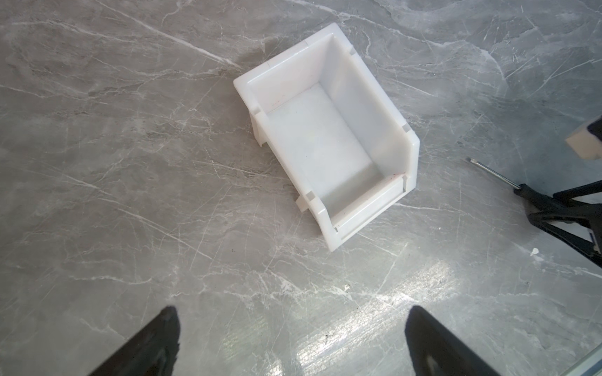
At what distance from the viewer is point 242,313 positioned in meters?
0.26

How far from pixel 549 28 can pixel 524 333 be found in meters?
0.40

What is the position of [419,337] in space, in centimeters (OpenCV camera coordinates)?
(4.5, 5.3, 9.0)

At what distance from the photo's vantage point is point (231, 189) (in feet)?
0.92

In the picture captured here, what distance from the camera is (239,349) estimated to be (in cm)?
25.4

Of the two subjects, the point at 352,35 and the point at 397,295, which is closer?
the point at 397,295

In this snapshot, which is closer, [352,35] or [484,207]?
[484,207]

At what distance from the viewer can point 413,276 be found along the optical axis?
0.925 feet

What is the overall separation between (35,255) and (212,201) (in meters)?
0.19

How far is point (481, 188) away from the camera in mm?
307

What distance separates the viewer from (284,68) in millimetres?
233

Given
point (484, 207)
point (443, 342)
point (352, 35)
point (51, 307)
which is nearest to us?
point (443, 342)

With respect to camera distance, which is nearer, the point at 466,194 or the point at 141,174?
the point at 141,174

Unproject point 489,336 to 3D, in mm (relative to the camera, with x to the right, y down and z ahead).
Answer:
(219, 162, 278)

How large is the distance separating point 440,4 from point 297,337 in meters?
0.47

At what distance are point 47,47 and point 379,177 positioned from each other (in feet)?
1.45

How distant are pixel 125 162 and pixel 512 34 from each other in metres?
0.55

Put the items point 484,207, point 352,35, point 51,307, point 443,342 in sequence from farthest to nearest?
1. point 352,35
2. point 484,207
3. point 51,307
4. point 443,342

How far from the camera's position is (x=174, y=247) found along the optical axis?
0.868 ft

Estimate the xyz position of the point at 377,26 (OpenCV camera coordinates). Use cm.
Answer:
(10.7, -21.3, 33.2)

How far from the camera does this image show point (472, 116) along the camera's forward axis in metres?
0.32

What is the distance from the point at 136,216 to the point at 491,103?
1.556 ft

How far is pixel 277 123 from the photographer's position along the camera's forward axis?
0.30 metres
